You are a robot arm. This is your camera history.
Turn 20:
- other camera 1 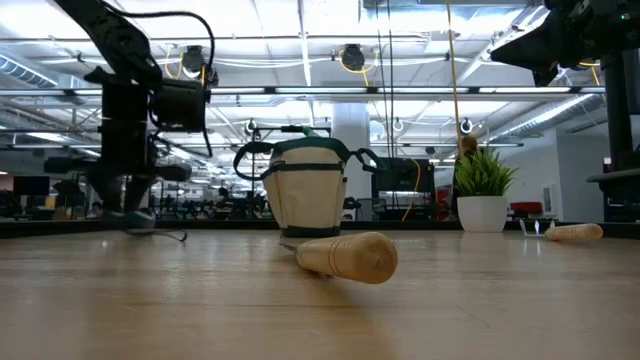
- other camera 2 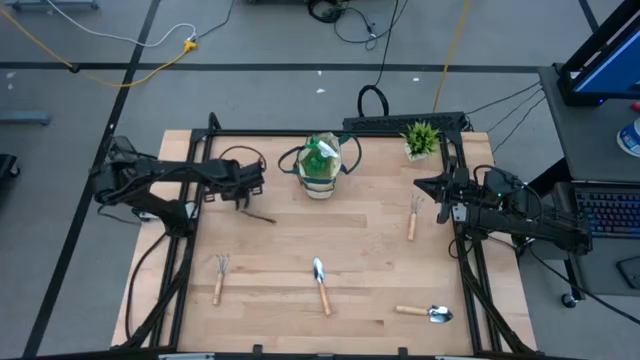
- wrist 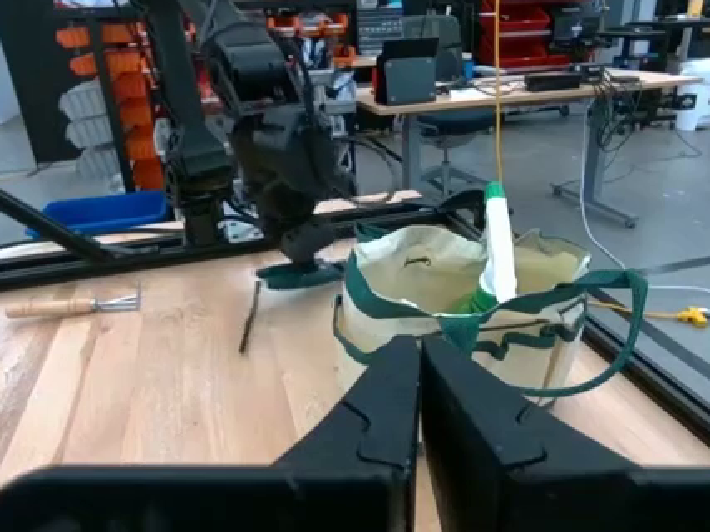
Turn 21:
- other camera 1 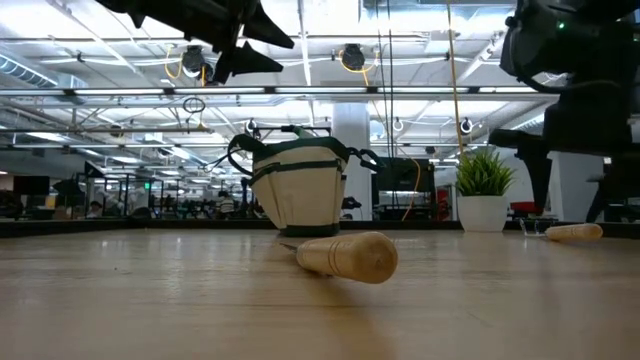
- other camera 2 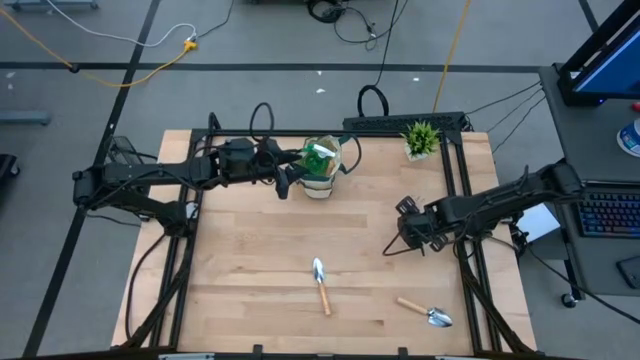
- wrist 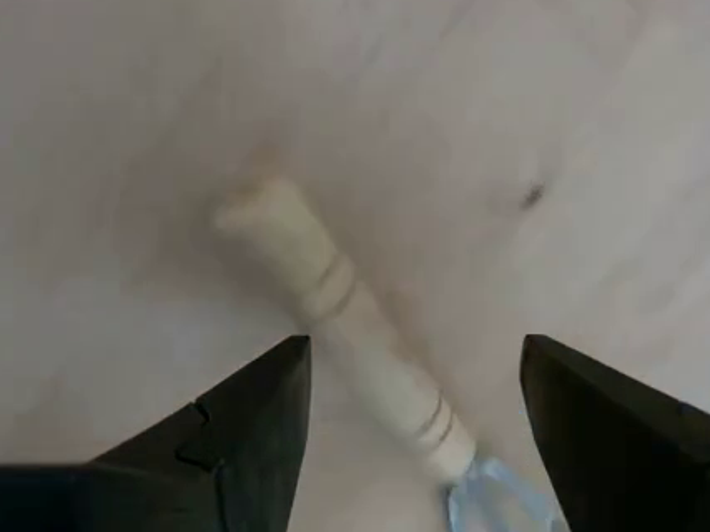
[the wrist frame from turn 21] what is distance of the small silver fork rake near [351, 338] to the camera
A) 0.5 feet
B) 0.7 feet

A

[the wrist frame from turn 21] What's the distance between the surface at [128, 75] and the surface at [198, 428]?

0.2 feet.

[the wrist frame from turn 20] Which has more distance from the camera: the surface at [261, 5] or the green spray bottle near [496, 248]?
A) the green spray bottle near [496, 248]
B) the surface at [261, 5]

B

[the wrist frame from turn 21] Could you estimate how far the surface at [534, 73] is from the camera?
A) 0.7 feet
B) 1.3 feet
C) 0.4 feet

C

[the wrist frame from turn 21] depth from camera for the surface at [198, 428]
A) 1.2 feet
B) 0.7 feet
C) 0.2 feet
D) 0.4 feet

C

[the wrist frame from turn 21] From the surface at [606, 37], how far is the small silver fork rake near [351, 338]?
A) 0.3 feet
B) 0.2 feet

A

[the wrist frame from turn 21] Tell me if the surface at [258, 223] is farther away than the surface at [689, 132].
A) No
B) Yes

A

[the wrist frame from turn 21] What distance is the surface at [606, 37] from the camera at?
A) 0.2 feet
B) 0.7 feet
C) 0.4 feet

C

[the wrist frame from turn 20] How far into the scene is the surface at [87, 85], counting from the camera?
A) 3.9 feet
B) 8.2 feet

B

